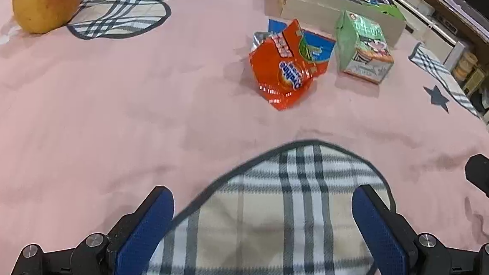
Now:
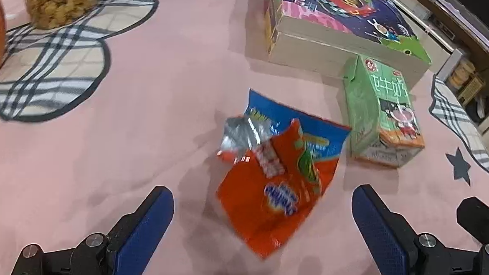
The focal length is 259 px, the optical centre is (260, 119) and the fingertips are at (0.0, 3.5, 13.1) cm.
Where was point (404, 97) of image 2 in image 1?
[379, 36]
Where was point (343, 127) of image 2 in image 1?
[330, 40]
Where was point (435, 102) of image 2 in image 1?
[415, 54]
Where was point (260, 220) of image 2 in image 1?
[277, 86]
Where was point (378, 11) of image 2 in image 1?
out of view
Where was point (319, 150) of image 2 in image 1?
[315, 55]
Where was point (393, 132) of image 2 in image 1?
[369, 52]
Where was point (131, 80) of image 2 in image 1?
[187, 20]
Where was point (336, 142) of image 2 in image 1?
[326, 51]
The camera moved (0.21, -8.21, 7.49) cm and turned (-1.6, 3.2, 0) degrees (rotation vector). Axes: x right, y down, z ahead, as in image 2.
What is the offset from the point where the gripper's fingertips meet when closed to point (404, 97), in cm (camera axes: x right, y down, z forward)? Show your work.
Match in image 1: (379, 36)
Lens distortion: too large to triangulate
Depth by eye ≈ 18.5 cm
Right of the camera ≈ 11.7 cm
Down from the camera ≈ -1.7 cm
From the fingertips = (right, down, depth) - fingertips = (11.7, -1.7, 18.5) - (0.0, 3.5, 13.1) = (11.7, -5.2, 5.4) cm
Would closing now pinch that exact spot? no
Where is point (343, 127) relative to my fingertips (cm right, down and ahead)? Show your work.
Match in image 1: (330, 40)
Lens distortion: too large to triangulate
Depth by eye ≈ 14.5 cm
Right of the camera ≈ 4.8 cm
Down from the camera ≈ 0.5 cm
From the fingertips = (right, down, depth) - fingertips = (4.8, 0.5, 14.5) - (0.0, 3.5, 13.1) = (4.8, -3.0, 1.4) cm
Would closing now pinch that exact spot? no
